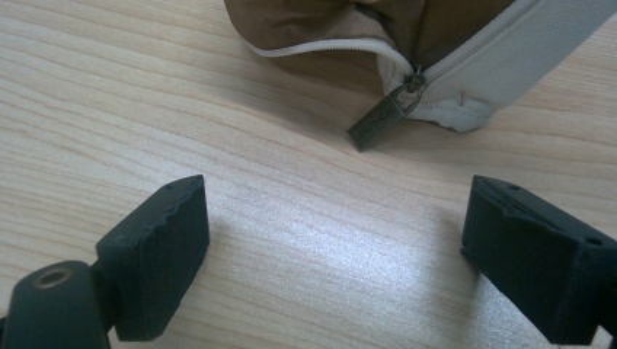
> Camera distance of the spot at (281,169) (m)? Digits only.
0.116
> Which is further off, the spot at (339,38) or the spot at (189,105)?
spot at (189,105)
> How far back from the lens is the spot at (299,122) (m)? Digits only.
0.125
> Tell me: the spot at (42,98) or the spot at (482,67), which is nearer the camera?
spot at (482,67)
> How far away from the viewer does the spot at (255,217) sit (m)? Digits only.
0.108
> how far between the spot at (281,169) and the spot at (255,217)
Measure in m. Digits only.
0.020
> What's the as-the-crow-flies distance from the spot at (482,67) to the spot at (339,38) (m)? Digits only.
0.043
